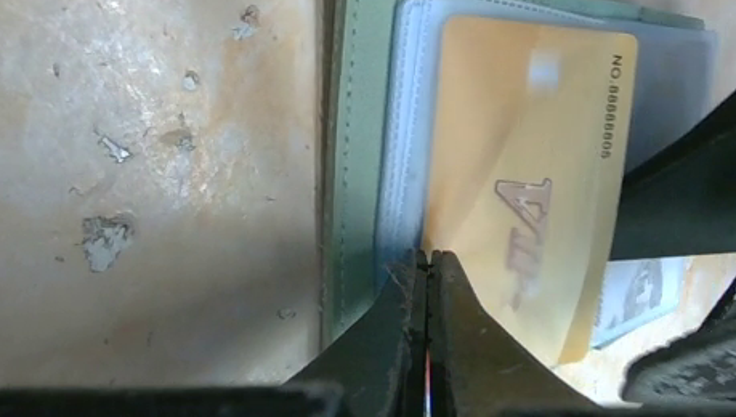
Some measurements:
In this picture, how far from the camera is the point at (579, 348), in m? The point at (579, 348) sits about 0.176 m away.
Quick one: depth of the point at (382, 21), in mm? About 133 mm from the camera.
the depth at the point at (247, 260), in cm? The depth is 13.1 cm.
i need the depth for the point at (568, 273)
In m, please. Depth: 0.168 m.
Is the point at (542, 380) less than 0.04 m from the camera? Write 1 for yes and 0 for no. 0
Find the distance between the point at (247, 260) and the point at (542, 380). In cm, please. My estimate is 6.6 cm.
